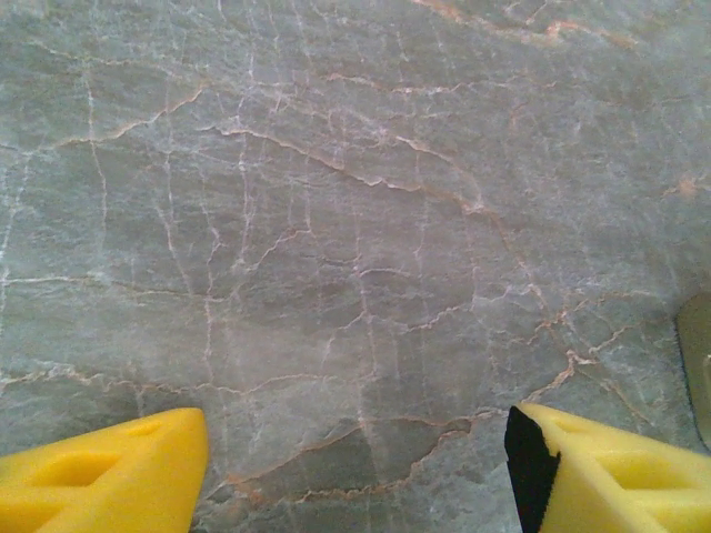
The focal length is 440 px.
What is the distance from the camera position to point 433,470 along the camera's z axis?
12.5 centimetres

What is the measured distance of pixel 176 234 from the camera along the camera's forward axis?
117mm

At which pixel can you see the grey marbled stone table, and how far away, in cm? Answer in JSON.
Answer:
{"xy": [333, 222], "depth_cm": 13.8}

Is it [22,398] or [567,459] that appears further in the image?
[22,398]

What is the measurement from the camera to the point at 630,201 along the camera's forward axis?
21.2 centimetres

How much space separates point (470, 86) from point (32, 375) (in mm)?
186

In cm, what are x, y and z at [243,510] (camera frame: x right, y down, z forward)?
(-2.5, 5.7, 10.2)

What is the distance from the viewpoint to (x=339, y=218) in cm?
13.9

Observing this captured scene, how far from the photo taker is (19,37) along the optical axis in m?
0.117

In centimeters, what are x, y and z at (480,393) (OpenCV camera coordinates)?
(4.2, 4.0, 14.0)

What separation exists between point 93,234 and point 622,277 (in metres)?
0.201

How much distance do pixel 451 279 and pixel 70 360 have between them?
0.368 feet

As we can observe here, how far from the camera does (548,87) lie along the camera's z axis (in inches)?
8.48

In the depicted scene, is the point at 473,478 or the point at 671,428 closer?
the point at 473,478

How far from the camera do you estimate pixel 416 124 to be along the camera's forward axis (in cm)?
16.8

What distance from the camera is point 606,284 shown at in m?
0.183

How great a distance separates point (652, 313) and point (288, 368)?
166mm
